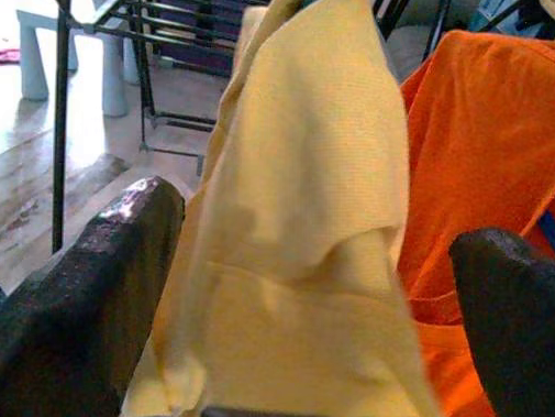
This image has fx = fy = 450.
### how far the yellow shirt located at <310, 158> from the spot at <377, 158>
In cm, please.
approx. 1.5 cm

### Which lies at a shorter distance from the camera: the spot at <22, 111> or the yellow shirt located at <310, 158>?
the yellow shirt located at <310, 158>

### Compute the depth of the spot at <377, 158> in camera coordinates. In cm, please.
approx. 10.0 cm

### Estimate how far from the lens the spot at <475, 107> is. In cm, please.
approx. 31.4 cm

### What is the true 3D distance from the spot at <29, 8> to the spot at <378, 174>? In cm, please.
approx. 122.6 cm

